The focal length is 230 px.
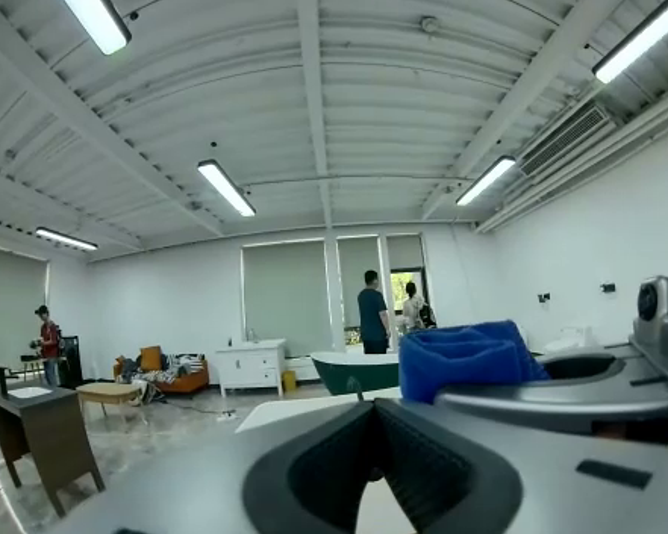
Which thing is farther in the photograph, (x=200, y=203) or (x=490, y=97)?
(x=200, y=203)

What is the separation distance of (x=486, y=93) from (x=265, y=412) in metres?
3.12

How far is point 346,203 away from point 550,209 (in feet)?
10.87

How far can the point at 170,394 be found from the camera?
3213mm

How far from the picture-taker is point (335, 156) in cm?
257.9

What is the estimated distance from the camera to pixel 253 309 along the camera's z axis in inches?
158.03

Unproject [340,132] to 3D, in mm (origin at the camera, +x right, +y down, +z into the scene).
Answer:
(28, -1377, 2206)

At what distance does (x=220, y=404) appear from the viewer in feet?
9.30

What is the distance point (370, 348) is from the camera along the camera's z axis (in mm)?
3188

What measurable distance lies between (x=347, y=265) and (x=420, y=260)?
4.616 feet

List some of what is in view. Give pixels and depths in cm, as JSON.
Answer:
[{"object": "cloth", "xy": [467, 357], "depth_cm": 9.2}]

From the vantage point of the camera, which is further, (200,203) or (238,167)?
(200,203)

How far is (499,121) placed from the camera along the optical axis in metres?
1.73

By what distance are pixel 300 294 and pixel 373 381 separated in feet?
7.20

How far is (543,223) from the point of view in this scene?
2782 mm

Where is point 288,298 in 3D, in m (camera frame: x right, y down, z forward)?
(-0.813, 0.558, 4.084)

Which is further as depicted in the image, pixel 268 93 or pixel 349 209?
pixel 349 209

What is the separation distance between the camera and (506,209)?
10.301 feet
